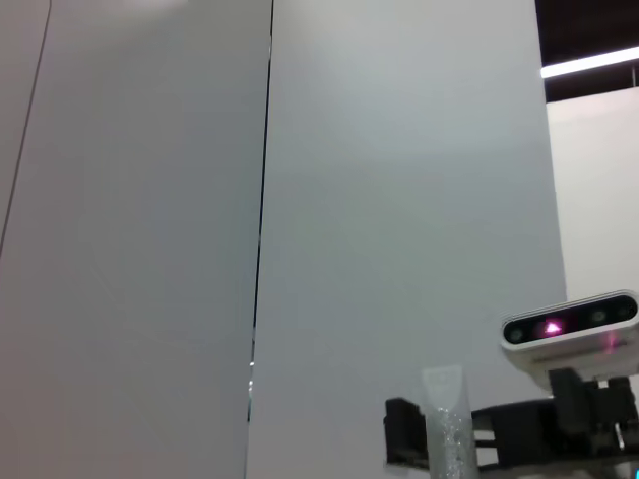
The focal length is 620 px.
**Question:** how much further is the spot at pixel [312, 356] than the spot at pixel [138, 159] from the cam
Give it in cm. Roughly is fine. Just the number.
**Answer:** 13

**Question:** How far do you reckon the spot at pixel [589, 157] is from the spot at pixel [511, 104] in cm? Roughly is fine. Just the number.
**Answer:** 193

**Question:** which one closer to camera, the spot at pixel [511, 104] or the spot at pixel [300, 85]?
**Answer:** spot at pixel [511, 104]

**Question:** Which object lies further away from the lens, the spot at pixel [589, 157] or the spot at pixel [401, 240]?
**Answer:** spot at pixel [589, 157]

